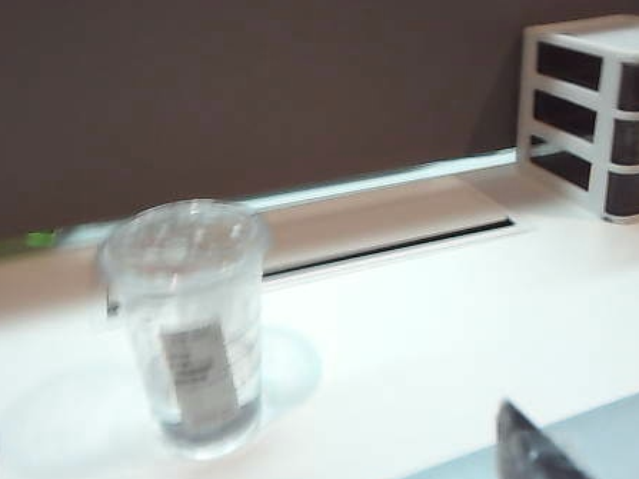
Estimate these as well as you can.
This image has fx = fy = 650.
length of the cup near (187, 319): 0.134 m
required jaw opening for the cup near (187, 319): 0.072 m
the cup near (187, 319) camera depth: 0.331 m
